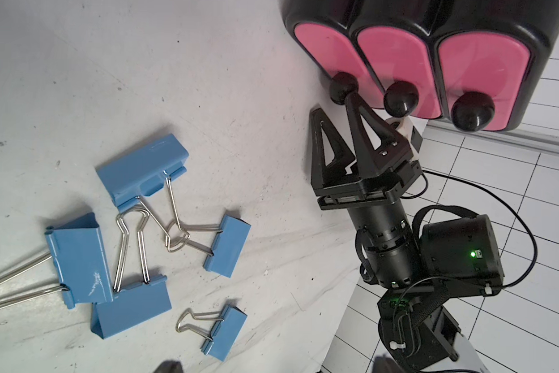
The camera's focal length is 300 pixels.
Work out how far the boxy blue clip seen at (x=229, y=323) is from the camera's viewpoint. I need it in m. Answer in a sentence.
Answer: The boxy blue clip seen at (x=229, y=323) lies at roughly 0.333 m from the camera.
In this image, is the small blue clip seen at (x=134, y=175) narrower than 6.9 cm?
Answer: Yes.
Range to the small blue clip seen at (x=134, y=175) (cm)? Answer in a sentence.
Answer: The depth of the small blue clip seen at (x=134, y=175) is 18.5 cm.
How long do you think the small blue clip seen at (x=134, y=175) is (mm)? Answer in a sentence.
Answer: At its longest, the small blue clip seen at (x=134, y=175) measures roughly 52 mm.
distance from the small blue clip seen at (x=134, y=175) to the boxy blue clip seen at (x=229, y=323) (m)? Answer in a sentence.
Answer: The 3D distance between the small blue clip seen at (x=134, y=175) and the boxy blue clip seen at (x=229, y=323) comes to 0.208 m.
